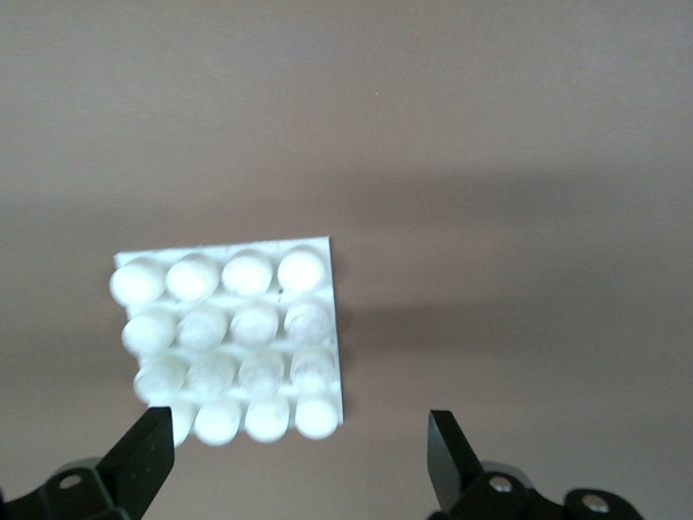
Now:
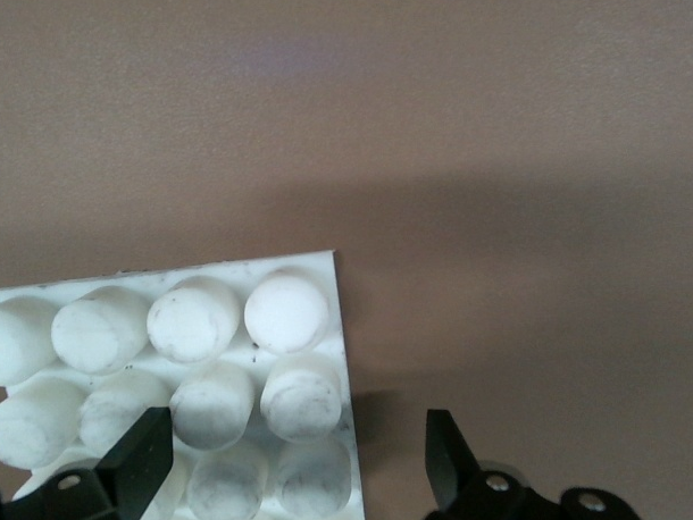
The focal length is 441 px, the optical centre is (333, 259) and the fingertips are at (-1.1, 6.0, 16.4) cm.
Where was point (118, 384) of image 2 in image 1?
[201, 310]
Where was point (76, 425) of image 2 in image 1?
[177, 333]
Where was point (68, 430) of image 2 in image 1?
[170, 337]
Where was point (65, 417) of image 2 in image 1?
[168, 329]
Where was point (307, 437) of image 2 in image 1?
[310, 344]
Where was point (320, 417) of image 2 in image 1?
[318, 332]
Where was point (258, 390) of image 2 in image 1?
[282, 316]
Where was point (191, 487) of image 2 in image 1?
[241, 371]
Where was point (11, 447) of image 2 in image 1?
[138, 344]
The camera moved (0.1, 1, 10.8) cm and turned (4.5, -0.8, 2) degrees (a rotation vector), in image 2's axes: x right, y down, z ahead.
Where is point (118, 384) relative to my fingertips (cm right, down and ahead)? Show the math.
Same point in image 1: (201, 310)
Lens distortion: small
Without the rotation = (201, 310) rotated by (-4.5, 0.8, -2) degrees = (209, 350)
Parallax in x = 209 − 118 = 91 px
Pixels from centre = 209 − 333 = -124 px
Depth = (focal length × move right − pixels from centre × move ahead) / parallax = (441 × 0.1 − (-124) × 10.8) / 91 = (44.1 − (-1339.2)) / 91 = 1383.3 / 91 = 15.2 cm
Right of the camera = (x − centre x) × depth / focal length = (118 − 333) × 15.2 / 441 = -7.4 cm
Down from the camera = (y − centre y) × depth / focal length = (384 − 259) × 15.2 / 441 = 4.3 cm
Offset = (right, down, depth) − fingertips = (-7.4, 4.3, 15.2) − (-1.1, 6.0, 16.4) = (-6.3, -1.7, -1.2) cm
Between the fingers? no
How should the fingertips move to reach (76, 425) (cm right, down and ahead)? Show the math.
Same point in image 1: (177, 333)
Lens distortion: small
Without the rotation = (177, 333) rotated by (-4.5, 0.8, -2) degrees = (185, 374)
Parallax in x = 185 − 76 = 109 px
Pixels from centre = 185 − 333 = -148 px
Depth = (focal length × move right − pixels from centre × move ahead) / parallax = (441 × 0.1 − (-148) × 10.8) / 109 = (44.1 − (-1598.4)) / 109 = 1642.5 / 109 = 15.1 cm
Right of the camera = (x − centre x) × depth / focal length = (76 − 333) × 15.1 / 441 = -8.8 cm
Down from the camera = (y − centre y) × depth / focal length = (425 − 259) × 15.1 / 441 = 5.7 cm
Offset = (right, down, depth) − fingertips = (-8.8, 5.7, 15.1) − (-1.1, 6.0, 16.4) = (-7.7, -0.3, -1.3) cm
Between the fingers? no
